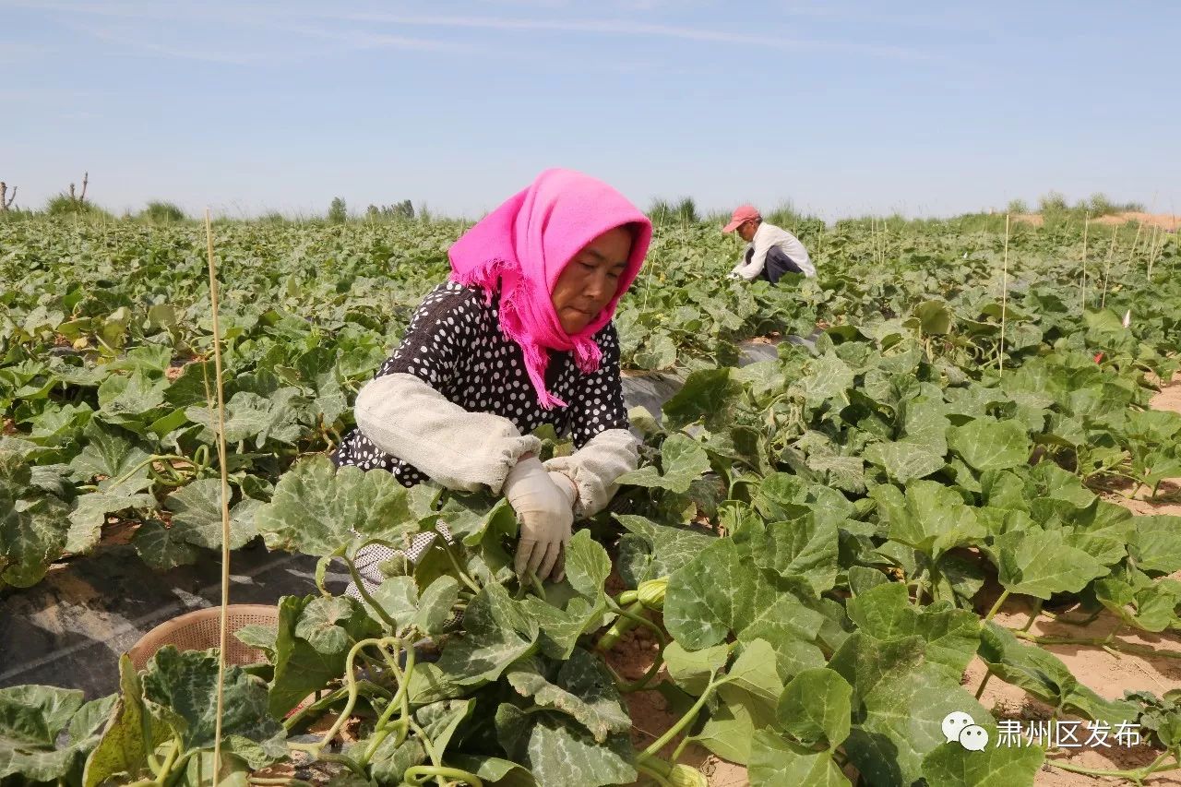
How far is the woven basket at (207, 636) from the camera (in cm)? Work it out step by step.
Edge pixels: (128, 655), (278, 610)
Physical size ≈ 29.7 cm
Size in the image = √((278 − 128)² + (655 − 610)²) = 157 px
Focal length ≈ 890 px
Distance from the camera = focal length × physical size / size in the image = 890 × 29.7 / 157 = 168.4 cm
